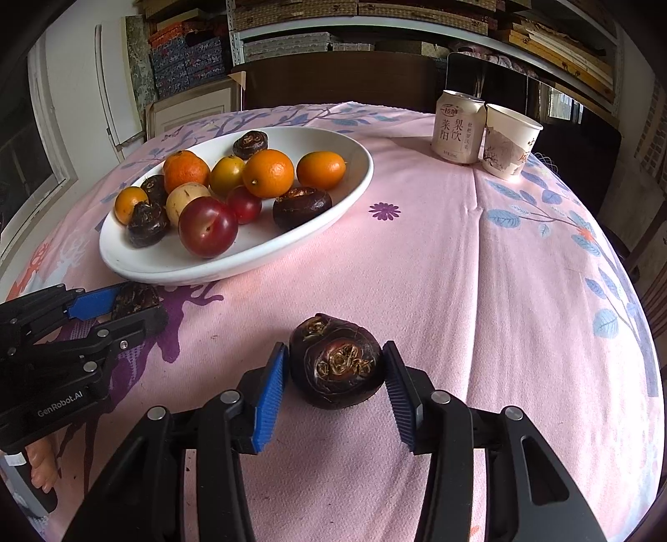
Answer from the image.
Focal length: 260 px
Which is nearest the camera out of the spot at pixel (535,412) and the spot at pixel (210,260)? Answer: spot at pixel (535,412)
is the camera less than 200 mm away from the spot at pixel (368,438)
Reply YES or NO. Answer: YES
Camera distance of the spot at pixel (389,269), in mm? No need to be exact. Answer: 163
